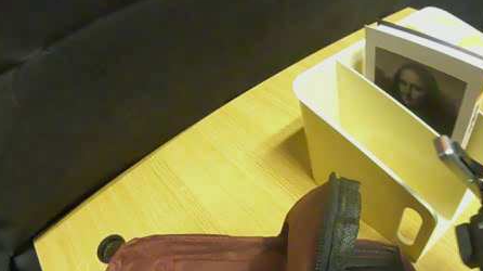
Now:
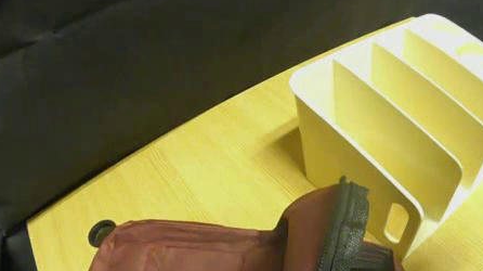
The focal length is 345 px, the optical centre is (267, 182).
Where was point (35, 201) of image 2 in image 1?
[39, 219]
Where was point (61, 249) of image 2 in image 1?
[70, 266]
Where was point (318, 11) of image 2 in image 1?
[314, 8]
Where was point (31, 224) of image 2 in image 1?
[38, 242]
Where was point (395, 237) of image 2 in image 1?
[409, 239]
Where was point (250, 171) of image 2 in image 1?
[255, 176]
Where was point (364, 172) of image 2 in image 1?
[369, 173]
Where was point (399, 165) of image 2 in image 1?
[404, 163]
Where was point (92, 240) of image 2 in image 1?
[101, 255]
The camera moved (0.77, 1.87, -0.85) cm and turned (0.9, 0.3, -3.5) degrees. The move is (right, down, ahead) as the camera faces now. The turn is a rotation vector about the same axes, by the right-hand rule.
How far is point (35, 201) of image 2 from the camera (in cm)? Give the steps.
Same point in image 1: (39, 219)
Lens distortion: too large to triangulate
Depth ≈ 52.4 cm
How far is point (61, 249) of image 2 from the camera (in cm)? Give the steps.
Same point in image 1: (70, 266)
Lens distortion: too large to triangulate
Depth ≈ 51.1 cm
